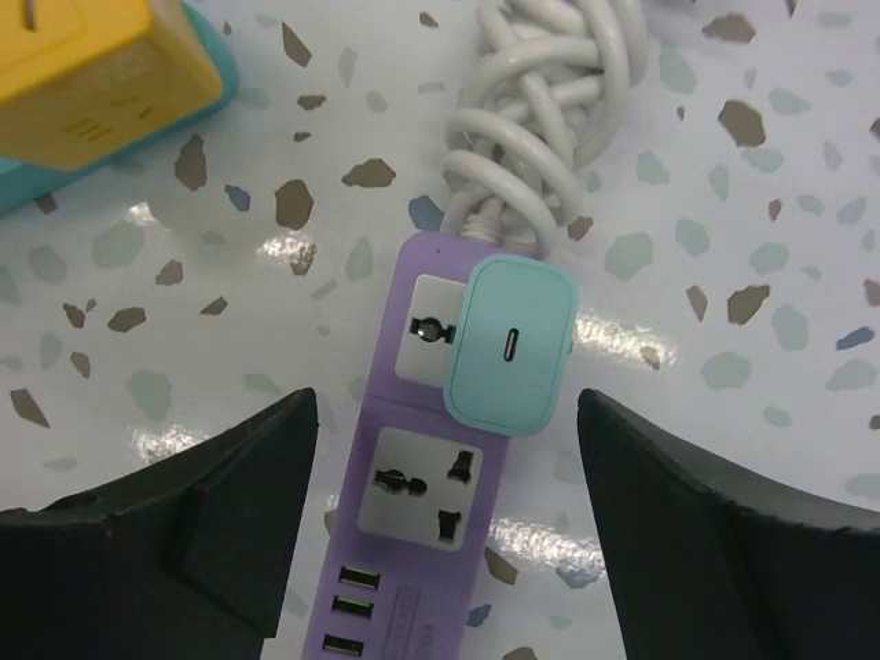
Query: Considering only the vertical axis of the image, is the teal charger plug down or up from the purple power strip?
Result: up
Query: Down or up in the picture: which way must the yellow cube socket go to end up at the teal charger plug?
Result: down
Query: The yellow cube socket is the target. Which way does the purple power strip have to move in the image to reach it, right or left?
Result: left
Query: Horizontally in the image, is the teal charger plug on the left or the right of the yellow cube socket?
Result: right
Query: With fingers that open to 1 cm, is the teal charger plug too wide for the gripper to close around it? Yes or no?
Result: yes
